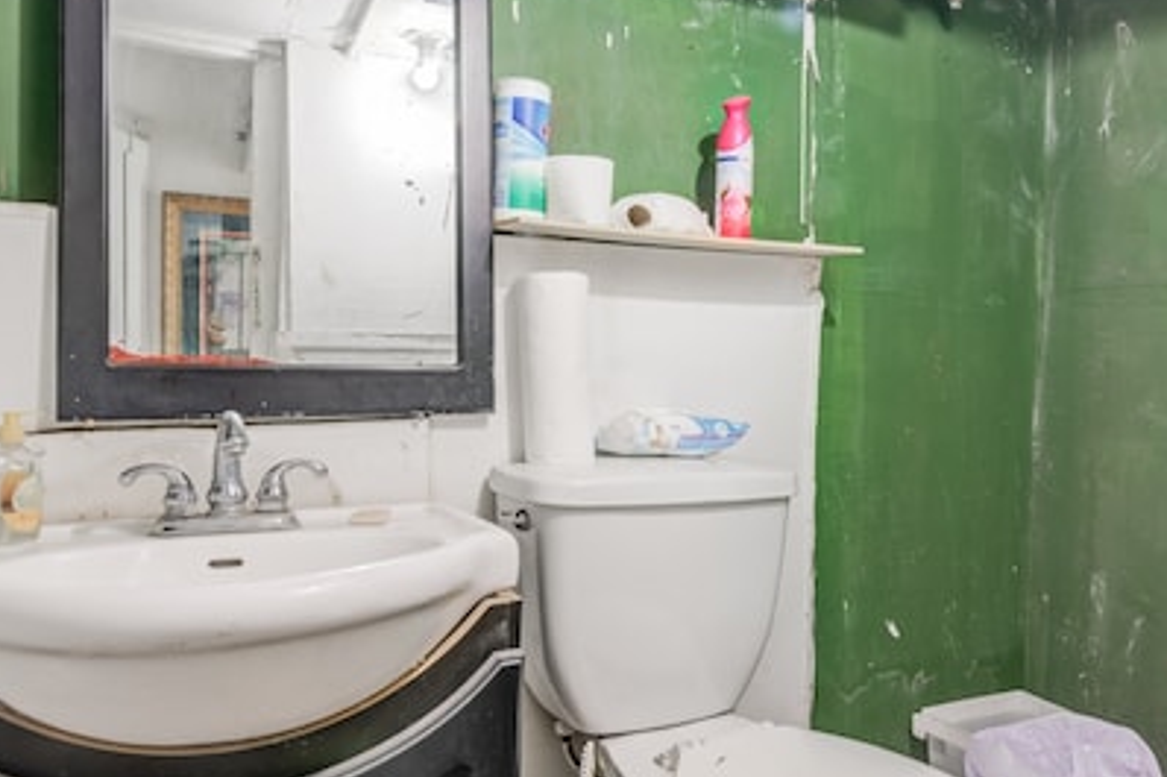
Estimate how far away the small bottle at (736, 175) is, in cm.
147.9
